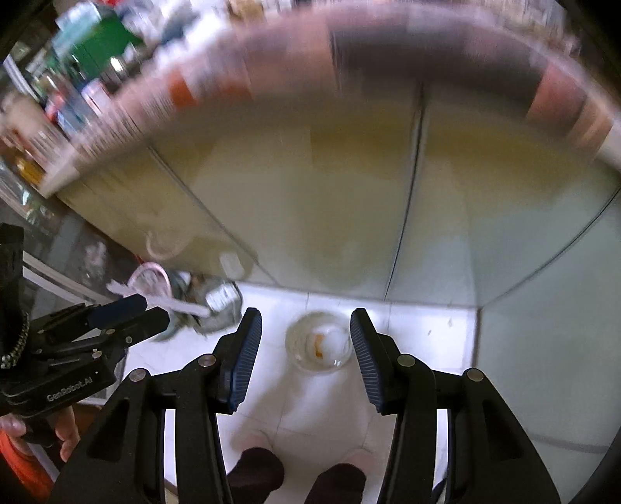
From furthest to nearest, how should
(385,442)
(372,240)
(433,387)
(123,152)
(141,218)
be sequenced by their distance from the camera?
1. (385,442)
2. (141,218)
3. (372,240)
4. (123,152)
5. (433,387)

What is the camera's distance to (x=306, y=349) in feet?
2.423

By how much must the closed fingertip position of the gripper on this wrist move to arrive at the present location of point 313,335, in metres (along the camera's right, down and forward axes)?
(0.032, 0.219, 0.612)

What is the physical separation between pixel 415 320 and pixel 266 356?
1.733 feet

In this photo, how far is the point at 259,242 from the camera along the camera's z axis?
0.469 meters

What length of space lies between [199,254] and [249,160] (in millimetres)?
503

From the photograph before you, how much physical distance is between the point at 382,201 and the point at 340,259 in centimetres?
21.6

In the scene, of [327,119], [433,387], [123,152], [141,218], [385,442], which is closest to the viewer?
[433,387]

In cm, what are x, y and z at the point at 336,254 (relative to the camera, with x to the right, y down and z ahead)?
(6.1, -0.4, 44.3)

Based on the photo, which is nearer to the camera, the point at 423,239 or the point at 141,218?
the point at 423,239

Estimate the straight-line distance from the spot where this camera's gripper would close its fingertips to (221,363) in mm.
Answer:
62

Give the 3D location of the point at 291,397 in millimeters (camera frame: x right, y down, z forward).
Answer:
(-42, 483, 716)

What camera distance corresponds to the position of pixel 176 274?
0.935 meters

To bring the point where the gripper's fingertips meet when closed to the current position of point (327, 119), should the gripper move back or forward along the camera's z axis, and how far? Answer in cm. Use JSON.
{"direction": "forward", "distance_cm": 3.6}

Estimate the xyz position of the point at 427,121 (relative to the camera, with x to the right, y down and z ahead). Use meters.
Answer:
(0.094, -0.103, 0.144)

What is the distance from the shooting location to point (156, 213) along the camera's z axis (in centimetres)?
43.1

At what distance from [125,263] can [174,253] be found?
44.2cm

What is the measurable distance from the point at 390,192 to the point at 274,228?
0.211 m

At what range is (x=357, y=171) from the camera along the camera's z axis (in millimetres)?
224

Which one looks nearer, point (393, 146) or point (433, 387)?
point (433, 387)

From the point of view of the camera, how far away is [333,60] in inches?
4.23

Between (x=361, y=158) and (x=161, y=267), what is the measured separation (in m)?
1.011

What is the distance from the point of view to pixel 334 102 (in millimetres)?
144

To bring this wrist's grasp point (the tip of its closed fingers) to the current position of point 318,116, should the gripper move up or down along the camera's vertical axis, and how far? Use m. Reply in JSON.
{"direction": "up", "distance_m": 0.145}

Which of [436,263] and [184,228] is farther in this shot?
[184,228]

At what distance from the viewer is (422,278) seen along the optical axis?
46.3cm

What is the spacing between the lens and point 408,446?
4.1 cm
